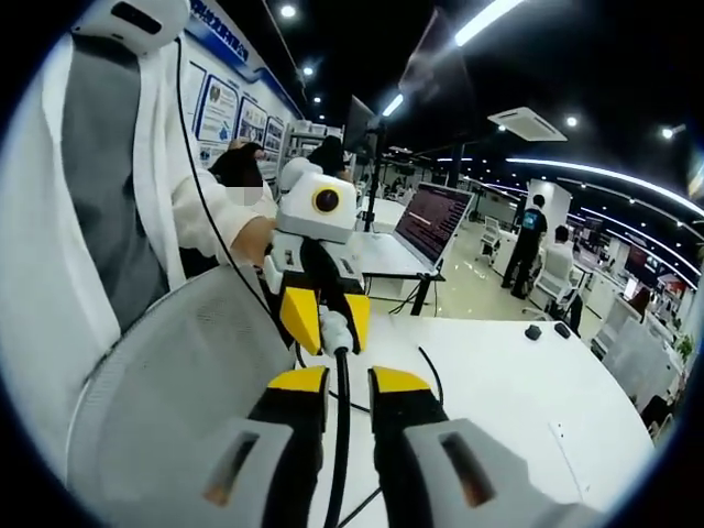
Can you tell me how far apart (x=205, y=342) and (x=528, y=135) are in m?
4.193

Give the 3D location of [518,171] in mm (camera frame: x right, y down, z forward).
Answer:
(4136, -2339, 4320)

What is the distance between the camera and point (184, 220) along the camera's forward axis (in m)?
0.267

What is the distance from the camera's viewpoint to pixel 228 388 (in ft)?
0.801

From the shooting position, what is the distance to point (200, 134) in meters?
1.411

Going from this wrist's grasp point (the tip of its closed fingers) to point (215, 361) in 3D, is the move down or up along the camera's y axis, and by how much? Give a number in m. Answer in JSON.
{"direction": "down", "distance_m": 0.061}

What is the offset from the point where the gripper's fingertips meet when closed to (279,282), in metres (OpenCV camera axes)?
(-0.060, -0.049, 0.048)

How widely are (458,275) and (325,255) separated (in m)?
3.455

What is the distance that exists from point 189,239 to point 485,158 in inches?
238.92

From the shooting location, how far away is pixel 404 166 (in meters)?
4.527

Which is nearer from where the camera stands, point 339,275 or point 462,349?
point 339,275

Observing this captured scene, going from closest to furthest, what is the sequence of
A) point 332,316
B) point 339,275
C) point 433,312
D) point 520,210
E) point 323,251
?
point 332,316, point 339,275, point 323,251, point 433,312, point 520,210

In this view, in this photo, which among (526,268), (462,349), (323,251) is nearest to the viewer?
(323,251)

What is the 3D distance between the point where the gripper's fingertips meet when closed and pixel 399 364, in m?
0.405

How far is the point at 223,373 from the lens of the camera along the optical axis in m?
0.248

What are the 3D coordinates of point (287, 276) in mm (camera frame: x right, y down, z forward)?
(-48, 9, 169)

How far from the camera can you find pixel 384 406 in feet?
0.244

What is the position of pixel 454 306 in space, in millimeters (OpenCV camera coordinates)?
(1130, 456, 2355)

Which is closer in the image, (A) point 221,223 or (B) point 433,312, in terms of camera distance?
(A) point 221,223

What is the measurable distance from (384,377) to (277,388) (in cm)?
4.6

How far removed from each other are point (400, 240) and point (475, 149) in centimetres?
499.7

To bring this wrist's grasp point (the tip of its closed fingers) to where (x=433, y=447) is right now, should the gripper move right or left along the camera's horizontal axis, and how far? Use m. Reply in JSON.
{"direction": "right", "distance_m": 0.019}

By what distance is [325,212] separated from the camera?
21.8 centimetres

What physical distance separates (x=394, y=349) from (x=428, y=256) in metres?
0.287

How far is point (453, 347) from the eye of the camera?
0.562 m

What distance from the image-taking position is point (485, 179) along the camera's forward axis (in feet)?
15.900

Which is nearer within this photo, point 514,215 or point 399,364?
point 399,364
